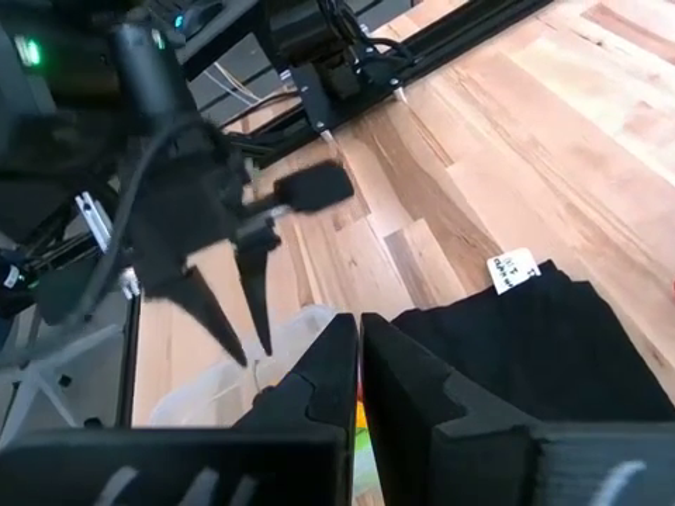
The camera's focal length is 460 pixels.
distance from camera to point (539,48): 0.54 metres
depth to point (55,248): 0.73 metres
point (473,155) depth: 0.48 metres
